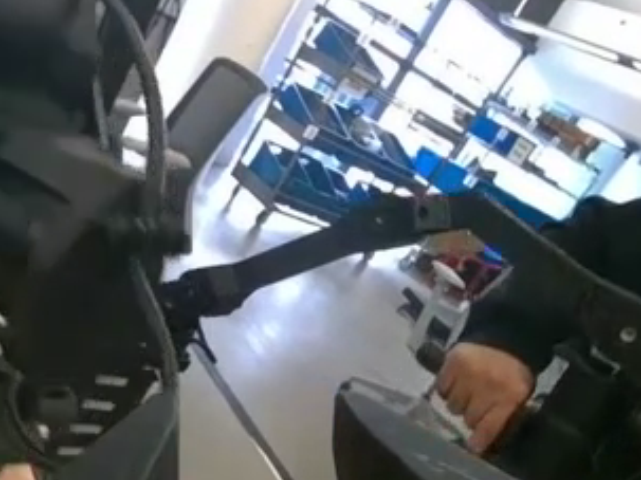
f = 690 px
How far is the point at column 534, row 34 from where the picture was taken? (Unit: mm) 5740
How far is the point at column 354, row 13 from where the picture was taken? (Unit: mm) 4987
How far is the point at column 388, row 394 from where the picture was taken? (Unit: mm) 3422
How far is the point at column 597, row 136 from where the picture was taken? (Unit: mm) 5485
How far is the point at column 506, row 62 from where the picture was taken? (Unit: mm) 5675
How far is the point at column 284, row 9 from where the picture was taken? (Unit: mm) 4550
